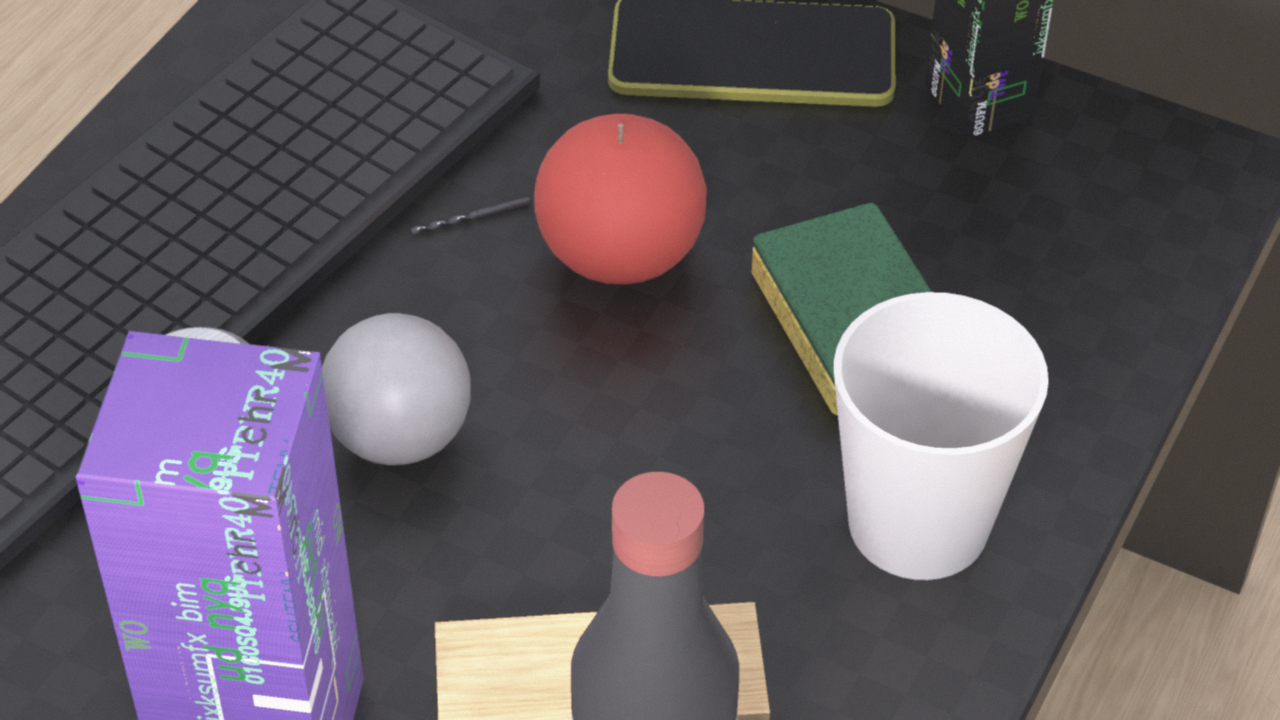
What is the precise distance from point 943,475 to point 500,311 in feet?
0.867

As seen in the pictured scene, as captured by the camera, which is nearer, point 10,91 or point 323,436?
point 323,436

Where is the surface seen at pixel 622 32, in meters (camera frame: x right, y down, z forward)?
(-0.009, -0.169, 1.316)

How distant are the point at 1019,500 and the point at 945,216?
0.576 ft

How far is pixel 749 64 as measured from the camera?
51.20 inches

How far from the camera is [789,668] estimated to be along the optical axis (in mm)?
1068

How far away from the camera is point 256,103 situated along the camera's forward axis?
4.156ft

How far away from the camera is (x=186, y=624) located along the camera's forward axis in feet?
3.046

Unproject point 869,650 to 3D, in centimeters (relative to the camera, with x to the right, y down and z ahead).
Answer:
(9.7, 12.2, 107.5)

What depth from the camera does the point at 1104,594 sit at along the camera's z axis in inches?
73.65

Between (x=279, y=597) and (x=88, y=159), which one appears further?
(x=88, y=159)

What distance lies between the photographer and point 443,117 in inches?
49.64

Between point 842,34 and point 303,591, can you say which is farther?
point 842,34

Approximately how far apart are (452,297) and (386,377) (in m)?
0.122

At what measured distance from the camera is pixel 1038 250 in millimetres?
1228

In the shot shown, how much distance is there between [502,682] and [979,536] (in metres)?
0.218

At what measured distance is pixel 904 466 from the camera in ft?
3.371
